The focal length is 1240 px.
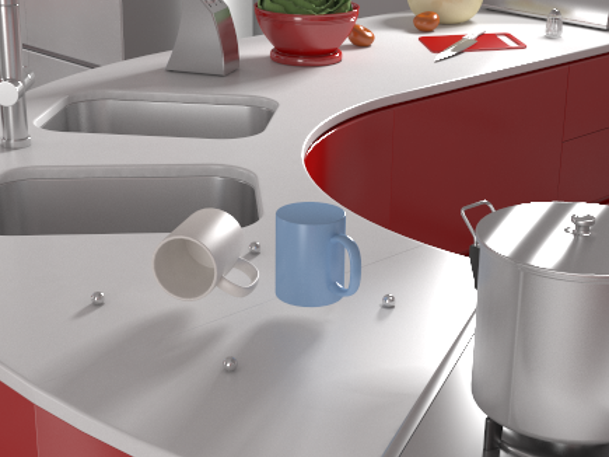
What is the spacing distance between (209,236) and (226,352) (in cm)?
14

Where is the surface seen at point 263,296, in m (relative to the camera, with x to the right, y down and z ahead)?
(-0.05, 0.08, 1.48)

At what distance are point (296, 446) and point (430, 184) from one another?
4.93ft

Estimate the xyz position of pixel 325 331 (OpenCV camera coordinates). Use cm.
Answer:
(2, 12, 139)

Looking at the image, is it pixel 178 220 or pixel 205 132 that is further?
pixel 205 132

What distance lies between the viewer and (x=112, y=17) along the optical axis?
4315mm

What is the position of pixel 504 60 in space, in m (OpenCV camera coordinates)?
(0.44, -0.37, 2.75)

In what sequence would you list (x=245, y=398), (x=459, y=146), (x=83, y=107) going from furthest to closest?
(x=459, y=146) > (x=83, y=107) > (x=245, y=398)

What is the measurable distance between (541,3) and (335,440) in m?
2.27

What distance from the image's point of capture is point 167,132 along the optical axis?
8.06 ft

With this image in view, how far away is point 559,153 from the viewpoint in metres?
2.92

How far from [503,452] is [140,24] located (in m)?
3.43

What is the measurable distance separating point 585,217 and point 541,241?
49 millimetres

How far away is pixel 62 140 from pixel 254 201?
1.25 ft

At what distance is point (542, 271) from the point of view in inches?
40.7

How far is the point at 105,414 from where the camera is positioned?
121 centimetres

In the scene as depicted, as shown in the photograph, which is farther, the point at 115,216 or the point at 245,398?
the point at 115,216

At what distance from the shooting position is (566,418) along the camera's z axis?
1072 mm

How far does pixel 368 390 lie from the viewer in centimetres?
126

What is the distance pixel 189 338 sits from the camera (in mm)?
1372

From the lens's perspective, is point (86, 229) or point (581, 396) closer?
point (581, 396)

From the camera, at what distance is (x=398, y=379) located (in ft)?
4.22

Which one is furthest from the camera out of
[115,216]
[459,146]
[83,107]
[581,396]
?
[459,146]
